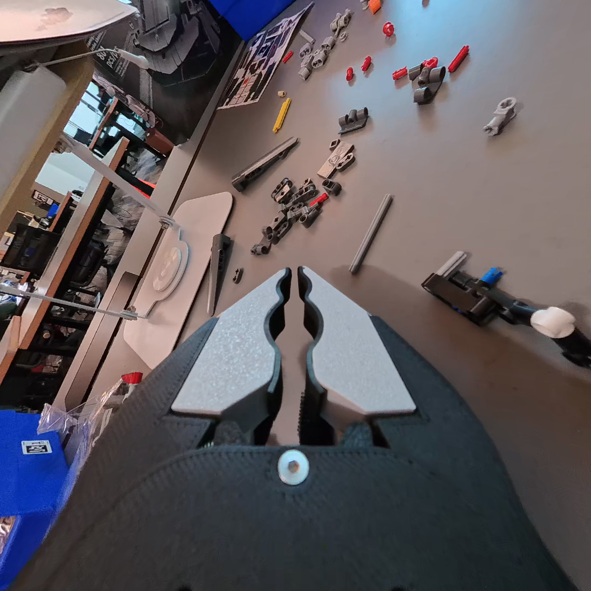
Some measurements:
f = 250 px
Q: How far into the scene is the surface at (114, 50), counting from the camera?
A: 40cm
Q: Judging from the image, how far is the surface at (177, 42) from the surface at (170, 319)?
A: 51cm
Q: Who's farther from the camera here, the surface at (544, 105) or the surface at (259, 171)?
A: The surface at (259, 171)
Q: Compare the surface at (31, 320) with the surface at (177, 42): which one is closer to the camera?
A: The surface at (177, 42)
